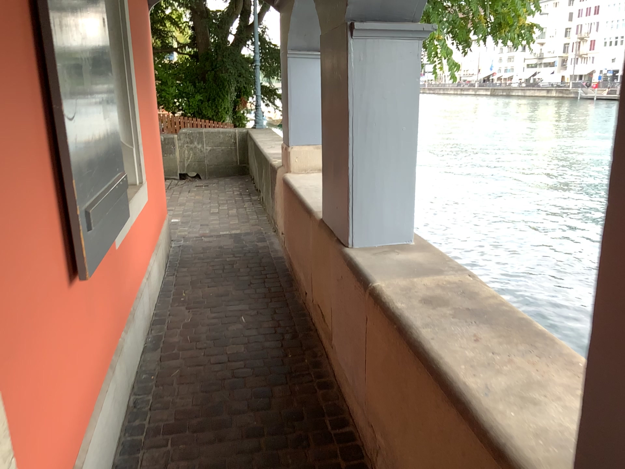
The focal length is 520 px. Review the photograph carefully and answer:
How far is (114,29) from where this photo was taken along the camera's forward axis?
297 centimetres

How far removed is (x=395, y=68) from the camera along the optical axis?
6.98ft

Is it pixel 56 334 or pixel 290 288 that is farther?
pixel 290 288

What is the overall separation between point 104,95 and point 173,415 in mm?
1433

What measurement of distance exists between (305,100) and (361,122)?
207 centimetres

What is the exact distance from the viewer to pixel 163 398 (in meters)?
2.49

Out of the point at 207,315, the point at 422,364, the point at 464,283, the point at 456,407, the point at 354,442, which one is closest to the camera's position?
the point at 456,407

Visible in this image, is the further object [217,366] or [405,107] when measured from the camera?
[217,366]

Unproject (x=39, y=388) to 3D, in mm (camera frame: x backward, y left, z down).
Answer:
(-1367, 703, 402)

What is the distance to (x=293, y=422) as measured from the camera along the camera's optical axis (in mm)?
2295

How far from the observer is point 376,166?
2.23 m

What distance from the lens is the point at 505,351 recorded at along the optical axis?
143cm

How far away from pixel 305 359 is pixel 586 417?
2095 mm

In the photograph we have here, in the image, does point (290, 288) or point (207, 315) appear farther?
point (290, 288)

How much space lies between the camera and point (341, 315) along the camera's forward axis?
2338 millimetres

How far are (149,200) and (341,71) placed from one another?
2.02m

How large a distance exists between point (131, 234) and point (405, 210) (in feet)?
5.00

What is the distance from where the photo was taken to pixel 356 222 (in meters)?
2.26

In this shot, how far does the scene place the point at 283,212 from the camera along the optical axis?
423 centimetres

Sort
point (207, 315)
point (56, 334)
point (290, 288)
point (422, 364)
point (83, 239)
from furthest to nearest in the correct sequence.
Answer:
point (290, 288) → point (207, 315) → point (83, 239) → point (56, 334) → point (422, 364)

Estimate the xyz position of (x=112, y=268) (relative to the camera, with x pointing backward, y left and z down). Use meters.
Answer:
(-2.36, 0.88, 0.15)

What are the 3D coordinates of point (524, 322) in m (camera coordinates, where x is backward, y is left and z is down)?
(-1.61, -0.67, 0.27)

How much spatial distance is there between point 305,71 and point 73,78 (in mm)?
2579
